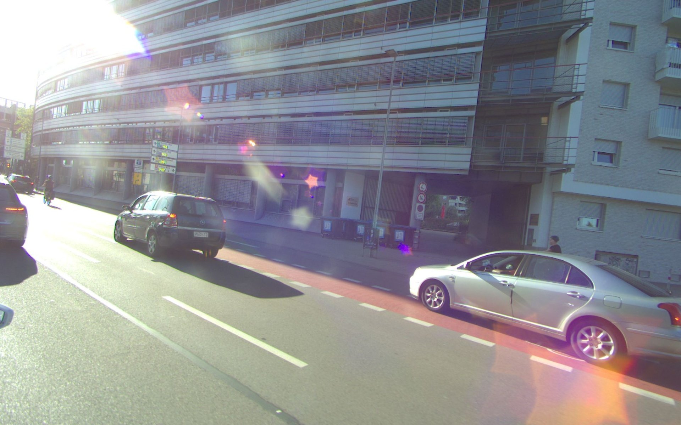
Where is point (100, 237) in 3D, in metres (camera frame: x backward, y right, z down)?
(-11.28, -7.78, 0.49)

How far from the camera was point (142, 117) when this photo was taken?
1299 inches

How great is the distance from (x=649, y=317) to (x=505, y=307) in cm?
186

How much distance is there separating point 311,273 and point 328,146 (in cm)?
1409

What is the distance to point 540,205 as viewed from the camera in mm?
18123

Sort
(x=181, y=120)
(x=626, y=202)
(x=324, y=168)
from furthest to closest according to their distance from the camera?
(x=181, y=120) → (x=324, y=168) → (x=626, y=202)

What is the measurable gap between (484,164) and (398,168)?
464cm

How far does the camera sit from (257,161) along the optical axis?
25361 millimetres

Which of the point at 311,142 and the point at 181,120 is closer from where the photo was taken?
the point at 311,142

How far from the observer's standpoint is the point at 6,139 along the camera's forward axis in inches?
1975

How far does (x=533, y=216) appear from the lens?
18.7 metres

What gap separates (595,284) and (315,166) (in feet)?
62.8

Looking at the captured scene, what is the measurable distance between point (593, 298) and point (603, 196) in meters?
15.2

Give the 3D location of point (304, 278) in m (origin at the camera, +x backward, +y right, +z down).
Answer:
(-8.84, -0.94, 1.37)

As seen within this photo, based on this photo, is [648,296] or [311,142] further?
[311,142]

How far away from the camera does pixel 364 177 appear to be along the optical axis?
79.5ft

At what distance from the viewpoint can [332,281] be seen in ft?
29.7

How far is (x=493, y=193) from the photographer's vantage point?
80.3ft

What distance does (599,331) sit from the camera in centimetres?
498

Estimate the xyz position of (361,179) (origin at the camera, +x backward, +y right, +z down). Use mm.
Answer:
(-24178, 1377, -2853)

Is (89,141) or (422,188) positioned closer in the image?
(422,188)

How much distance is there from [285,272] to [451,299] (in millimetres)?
4469

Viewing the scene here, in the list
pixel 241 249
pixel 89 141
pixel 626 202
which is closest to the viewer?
pixel 241 249
